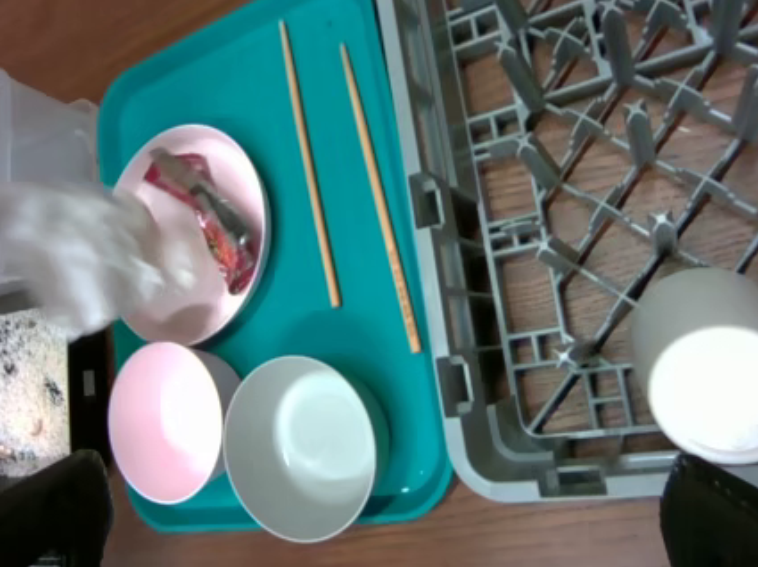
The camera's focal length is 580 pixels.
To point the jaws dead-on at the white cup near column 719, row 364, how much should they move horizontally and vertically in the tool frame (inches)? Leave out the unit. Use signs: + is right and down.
4.7, 1.7

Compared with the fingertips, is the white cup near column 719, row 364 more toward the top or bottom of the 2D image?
top

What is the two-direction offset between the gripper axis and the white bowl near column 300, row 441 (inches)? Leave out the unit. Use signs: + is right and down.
-2.5, 8.6

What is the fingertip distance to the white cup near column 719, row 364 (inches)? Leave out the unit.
6.4

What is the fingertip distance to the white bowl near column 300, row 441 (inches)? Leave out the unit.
13.8

